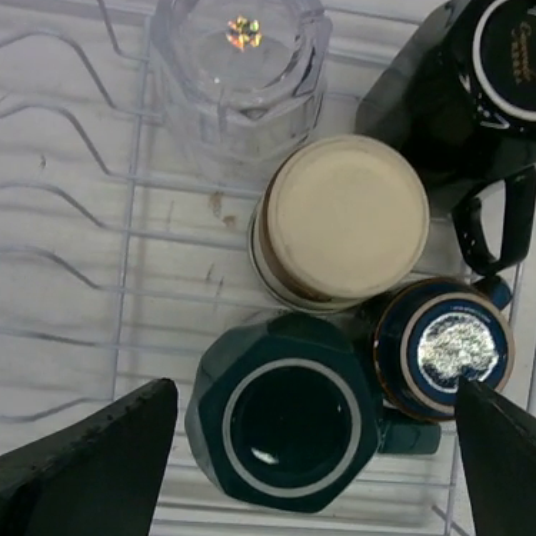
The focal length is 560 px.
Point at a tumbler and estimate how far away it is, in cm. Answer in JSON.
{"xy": [242, 65], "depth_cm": 20.5}
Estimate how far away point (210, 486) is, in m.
0.323
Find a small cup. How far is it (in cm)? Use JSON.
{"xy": [443, 348], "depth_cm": 23.1}
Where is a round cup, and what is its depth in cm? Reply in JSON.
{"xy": [343, 219], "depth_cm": 21.6}
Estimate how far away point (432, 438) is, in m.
0.248
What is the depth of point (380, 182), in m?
0.217
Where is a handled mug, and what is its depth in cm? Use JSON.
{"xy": [505, 65], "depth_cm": 19.8}
